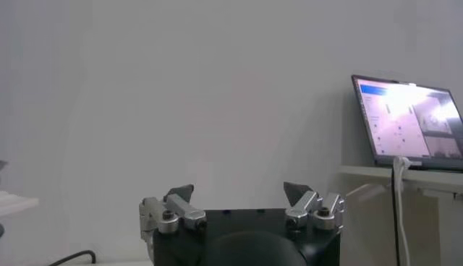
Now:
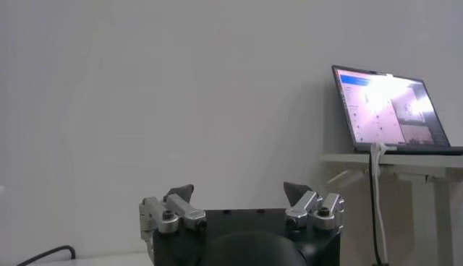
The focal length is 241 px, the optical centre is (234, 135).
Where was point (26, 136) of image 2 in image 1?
[54, 144]
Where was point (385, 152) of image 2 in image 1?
[409, 168]
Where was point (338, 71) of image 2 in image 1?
[357, 80]
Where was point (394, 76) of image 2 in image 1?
[417, 85]
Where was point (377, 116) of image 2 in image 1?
[400, 128]
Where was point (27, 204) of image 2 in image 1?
[53, 208]
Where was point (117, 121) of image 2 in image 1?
[138, 130]
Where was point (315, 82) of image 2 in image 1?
[334, 92]
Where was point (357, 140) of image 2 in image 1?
[378, 152]
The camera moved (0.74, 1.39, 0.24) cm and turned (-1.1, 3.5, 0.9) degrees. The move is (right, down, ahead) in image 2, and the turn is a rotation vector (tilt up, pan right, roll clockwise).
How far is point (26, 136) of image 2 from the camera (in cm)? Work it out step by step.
Same point in image 1: (54, 144)
Lens distortion: small
With the camera's turn undone = (54, 144) rotated by (1.1, -3.5, -0.9) degrees = (30, 143)
Shift in y = 143 − 136 = 7 px, too small to triangulate
Estimated depth ≈ 50.6 cm
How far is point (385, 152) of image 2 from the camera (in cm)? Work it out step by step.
Same point in image 1: (409, 168)
Lens distortion: small
With the camera's turn undone = (409, 168) rotated by (1.1, -3.5, -0.9) degrees = (388, 160)
Shift in y = 160 − 152 = 8 px, too small to triangulate
Estimated depth ≈ 50.2 cm
